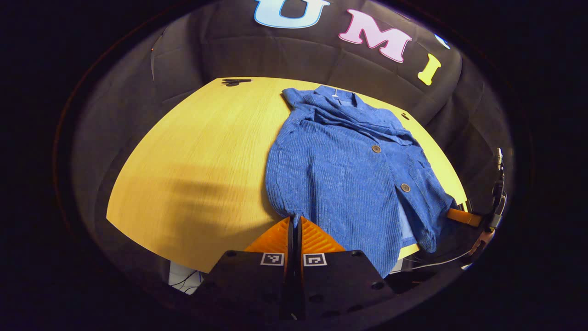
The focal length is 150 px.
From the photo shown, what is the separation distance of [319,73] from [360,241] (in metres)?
0.717

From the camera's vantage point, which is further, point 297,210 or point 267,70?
point 267,70

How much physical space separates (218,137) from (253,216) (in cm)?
19.8

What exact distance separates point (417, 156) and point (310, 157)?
0.329 m

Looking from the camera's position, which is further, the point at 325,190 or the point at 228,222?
the point at 325,190

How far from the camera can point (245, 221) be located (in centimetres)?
18.0

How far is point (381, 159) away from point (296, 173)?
194mm

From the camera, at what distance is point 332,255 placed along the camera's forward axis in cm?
7.5

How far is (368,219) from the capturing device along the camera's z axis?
0.198 m

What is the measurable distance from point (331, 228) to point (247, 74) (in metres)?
0.725

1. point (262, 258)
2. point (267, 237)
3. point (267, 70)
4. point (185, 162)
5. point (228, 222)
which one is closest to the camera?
point (262, 258)

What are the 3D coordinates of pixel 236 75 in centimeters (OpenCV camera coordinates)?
(-27.3, -49.2, 50.9)

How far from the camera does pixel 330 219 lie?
0.617 feet

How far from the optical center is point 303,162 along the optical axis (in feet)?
0.824

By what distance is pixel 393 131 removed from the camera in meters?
0.339

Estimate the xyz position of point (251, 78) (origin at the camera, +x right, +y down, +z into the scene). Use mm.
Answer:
(-198, -457, 521)

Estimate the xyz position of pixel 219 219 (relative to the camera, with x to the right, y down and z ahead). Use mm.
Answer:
(-105, 81, 173)

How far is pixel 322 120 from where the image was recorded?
0.333m

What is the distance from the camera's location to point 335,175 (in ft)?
0.799

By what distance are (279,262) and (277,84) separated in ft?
2.060

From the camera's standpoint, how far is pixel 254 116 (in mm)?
332

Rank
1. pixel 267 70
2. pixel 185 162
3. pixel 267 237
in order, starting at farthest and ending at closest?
pixel 267 70
pixel 185 162
pixel 267 237

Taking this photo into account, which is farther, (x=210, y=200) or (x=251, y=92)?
(x=251, y=92)
